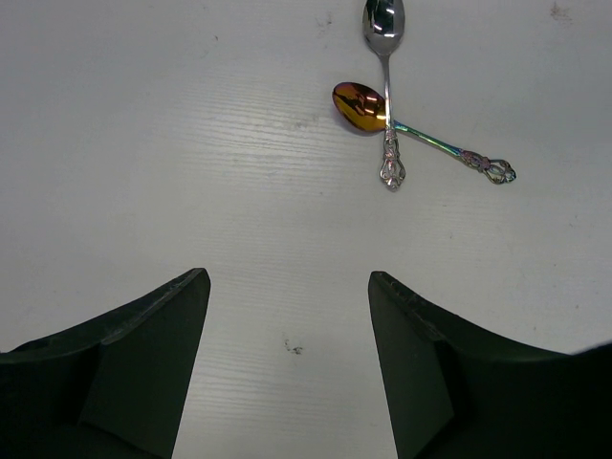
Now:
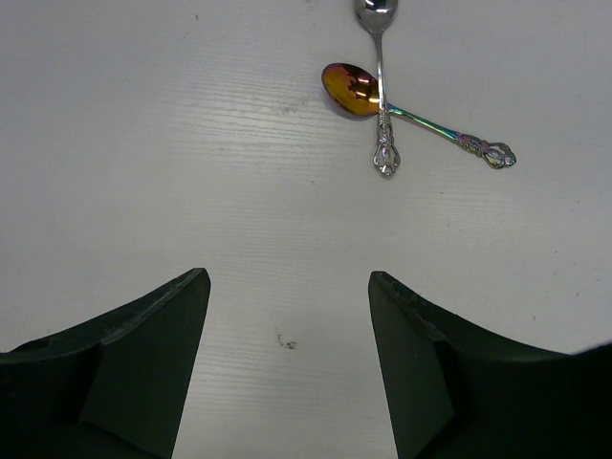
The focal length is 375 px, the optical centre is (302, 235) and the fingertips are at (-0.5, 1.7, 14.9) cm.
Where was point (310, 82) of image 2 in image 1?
[321, 99]
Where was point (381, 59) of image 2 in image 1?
[388, 80]
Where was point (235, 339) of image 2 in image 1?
[243, 344]
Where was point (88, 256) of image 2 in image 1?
[102, 260]
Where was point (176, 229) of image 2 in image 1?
[188, 235]
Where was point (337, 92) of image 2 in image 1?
[346, 109]
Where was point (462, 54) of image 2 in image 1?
[464, 77]
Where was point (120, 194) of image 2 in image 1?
[135, 201]
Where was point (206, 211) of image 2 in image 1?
[218, 219]
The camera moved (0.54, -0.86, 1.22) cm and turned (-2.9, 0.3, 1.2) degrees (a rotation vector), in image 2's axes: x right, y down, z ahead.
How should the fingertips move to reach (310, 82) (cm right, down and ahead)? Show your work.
In image 1: (321, 99)
Lens distortion: small
Corrected for the turn = (321, 99) rotated by (2.9, -0.3, -1.2) degrees = (316, 77)
Parallax in x = 316 - 310 = 6 px, too small to triangulate
Depth by eye ≈ 28.8 cm
Right of the camera = (x - centre x) · depth / focal length = (310 - 302) · 28.8 / 375 = 0.6 cm
Down from the camera = (y - centre y) · depth / focal length = (82 - 235) · 28.8 / 375 = -11.8 cm
From the fingertips = (right, down, depth) - fingertips = (0.6, -11.8, 28.8) - (-0.5, 1.7, 14.9) = (1.1, -13.5, 13.9) cm
Is that point where the fingertips would close? no
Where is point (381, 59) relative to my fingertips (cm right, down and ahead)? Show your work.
In image 1: (388, 80)
Lens distortion: small
Corrected for the turn = (388, 80) rotated by (2.9, -0.3, -1.2) degrees = (384, 56)
Parallax in x = 384 - 381 = 3 px, too small to triangulate
Depth by eye ≈ 28.6 cm
Right of the camera = (x - centre x) · depth / focal length = (381 - 302) · 28.6 / 375 = 6.0 cm
Down from the camera = (y - centre y) · depth / focal length = (59 - 235) · 28.6 / 375 = -13.4 cm
From the fingertips = (right, down, depth) - fingertips = (6.0, -13.4, 28.6) - (-0.5, 1.7, 14.9) = (6.5, -15.1, 13.7) cm
Is that point where the fingertips would close? no
